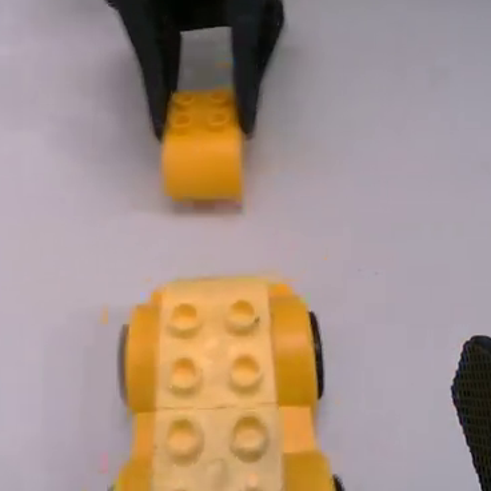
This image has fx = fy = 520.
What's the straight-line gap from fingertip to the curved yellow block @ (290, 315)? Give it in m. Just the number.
0.063
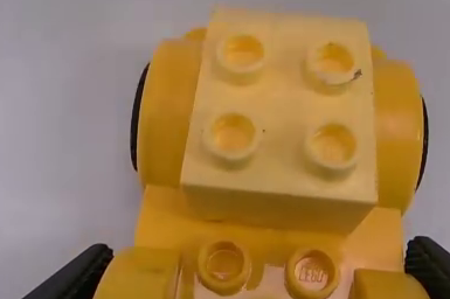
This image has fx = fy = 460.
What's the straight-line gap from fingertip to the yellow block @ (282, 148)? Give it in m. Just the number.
0.033
